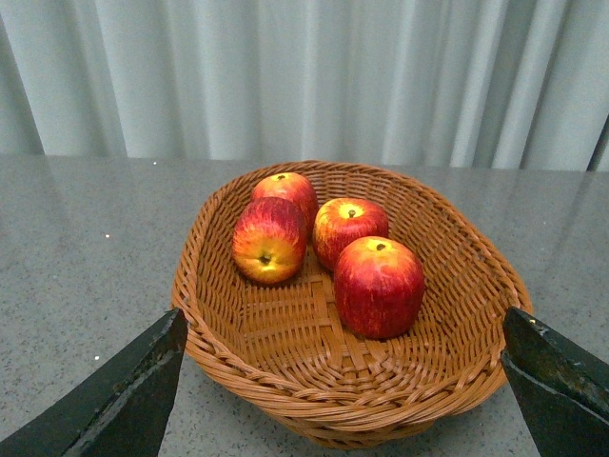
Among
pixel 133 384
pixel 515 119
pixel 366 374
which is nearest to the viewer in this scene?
pixel 133 384

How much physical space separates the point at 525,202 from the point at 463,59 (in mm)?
246

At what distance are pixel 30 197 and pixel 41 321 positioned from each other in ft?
0.96

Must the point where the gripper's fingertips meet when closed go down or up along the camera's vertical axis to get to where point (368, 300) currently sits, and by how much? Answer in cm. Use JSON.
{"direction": "down", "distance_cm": 2.4}

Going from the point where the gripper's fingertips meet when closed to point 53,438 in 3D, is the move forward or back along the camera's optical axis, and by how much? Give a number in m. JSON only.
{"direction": "back", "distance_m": 0.042}

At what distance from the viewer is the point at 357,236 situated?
32.1 centimetres

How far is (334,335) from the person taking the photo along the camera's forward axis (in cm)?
28.7

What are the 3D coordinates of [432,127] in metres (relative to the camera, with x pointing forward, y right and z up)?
(0.660, 0.224, 0.186)

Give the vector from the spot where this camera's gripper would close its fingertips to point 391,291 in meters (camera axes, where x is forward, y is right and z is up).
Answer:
(0.155, 0.050, -0.018)

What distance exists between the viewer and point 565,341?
83 mm

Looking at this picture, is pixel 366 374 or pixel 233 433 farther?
pixel 366 374

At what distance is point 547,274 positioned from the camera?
0.39 meters

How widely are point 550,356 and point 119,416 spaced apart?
0.287ft

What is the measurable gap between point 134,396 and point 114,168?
639 mm

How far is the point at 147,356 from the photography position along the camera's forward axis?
0.256 ft

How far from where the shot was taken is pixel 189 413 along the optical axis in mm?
242

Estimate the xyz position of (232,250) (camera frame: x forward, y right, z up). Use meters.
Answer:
(0.324, -0.061, -0.014)

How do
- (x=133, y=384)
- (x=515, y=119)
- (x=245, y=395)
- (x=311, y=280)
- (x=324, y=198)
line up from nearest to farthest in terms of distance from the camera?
1. (x=133, y=384)
2. (x=245, y=395)
3. (x=311, y=280)
4. (x=324, y=198)
5. (x=515, y=119)

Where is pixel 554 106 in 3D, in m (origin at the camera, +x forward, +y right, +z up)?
(0.628, 0.418, 0.214)

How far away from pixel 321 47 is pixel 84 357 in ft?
1.73

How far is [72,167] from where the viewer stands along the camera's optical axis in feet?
2.07

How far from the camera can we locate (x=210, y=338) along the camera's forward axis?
0.677 ft

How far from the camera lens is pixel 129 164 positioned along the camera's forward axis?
64.4 centimetres

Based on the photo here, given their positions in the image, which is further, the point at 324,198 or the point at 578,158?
the point at 578,158

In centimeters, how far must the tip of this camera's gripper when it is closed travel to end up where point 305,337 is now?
19.2

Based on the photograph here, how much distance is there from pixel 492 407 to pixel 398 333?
75 mm
